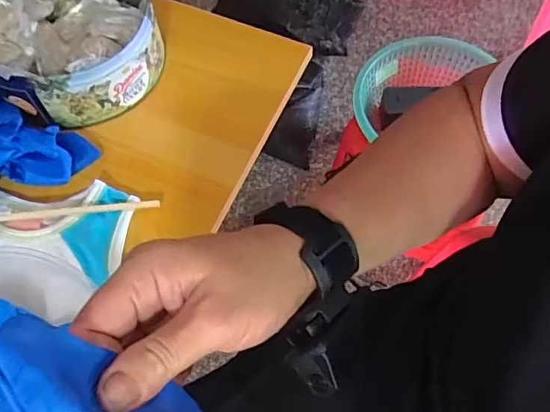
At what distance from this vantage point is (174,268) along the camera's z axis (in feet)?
0.741

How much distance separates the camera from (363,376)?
319mm

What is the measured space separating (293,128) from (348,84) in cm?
20.8

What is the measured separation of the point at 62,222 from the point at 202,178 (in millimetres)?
137

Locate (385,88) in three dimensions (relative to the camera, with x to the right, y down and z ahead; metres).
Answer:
(0.177, -0.187, 0.774)

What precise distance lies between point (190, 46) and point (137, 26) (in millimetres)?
98

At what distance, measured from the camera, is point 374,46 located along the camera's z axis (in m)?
1.167

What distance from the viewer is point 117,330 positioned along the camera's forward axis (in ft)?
0.720

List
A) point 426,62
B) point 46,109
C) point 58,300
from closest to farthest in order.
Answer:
1. point 58,300
2. point 46,109
3. point 426,62

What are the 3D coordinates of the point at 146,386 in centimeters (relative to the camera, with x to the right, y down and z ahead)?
(-5.4, 7.6, 20.4)

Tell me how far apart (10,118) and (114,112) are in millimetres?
96

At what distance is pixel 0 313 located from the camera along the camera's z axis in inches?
16.03

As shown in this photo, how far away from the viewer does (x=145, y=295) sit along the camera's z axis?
0.225 metres

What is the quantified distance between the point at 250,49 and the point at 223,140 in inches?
5.04

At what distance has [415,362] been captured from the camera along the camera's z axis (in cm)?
30.8

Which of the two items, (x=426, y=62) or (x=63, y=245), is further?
(x=426, y=62)

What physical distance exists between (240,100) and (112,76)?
133mm

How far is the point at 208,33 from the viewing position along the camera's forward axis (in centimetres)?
58.1

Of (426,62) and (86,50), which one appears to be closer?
(86,50)

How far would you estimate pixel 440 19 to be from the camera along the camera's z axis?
3.890ft

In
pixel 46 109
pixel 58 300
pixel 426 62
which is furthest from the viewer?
pixel 426 62

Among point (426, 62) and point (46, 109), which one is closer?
point (46, 109)

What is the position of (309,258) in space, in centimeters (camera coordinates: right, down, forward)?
(1.8, 2.7, 24.6)
